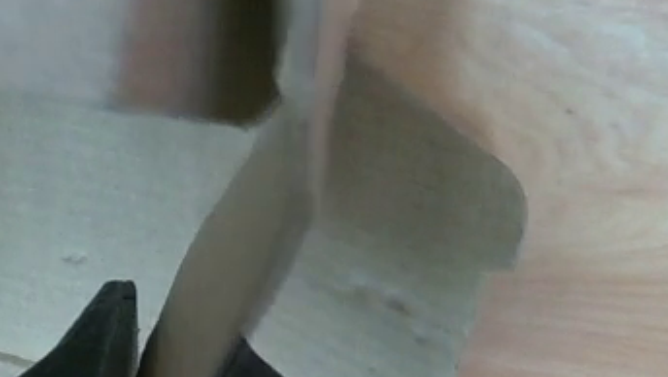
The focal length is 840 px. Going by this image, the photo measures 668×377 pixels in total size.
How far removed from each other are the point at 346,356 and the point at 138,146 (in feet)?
0.198

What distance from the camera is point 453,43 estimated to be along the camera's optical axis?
15.2 centimetres

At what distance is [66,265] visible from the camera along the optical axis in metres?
0.176

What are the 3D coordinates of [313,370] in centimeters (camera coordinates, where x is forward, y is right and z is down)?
(17.6, -0.5, 3.8)

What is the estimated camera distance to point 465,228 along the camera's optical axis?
0.534 feet

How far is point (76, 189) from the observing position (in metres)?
0.169

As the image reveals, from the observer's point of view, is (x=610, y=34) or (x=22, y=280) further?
(x=22, y=280)

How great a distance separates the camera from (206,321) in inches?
4.69

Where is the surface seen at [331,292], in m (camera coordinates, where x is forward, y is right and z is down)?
(0.170, -0.001, 0.021)

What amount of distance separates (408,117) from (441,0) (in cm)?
2.1

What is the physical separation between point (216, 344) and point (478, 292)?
0.071m

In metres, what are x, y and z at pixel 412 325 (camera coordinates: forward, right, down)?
(0.170, 0.014, 0.027)

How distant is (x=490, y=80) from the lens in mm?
153

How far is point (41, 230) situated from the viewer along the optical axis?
6.83 inches

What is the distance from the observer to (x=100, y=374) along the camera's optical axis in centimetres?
9.7

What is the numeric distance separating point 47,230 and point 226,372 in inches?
3.55

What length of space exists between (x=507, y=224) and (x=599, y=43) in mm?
35

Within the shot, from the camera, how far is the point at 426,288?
0.168 meters

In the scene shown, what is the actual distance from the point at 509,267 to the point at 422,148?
2.8 centimetres
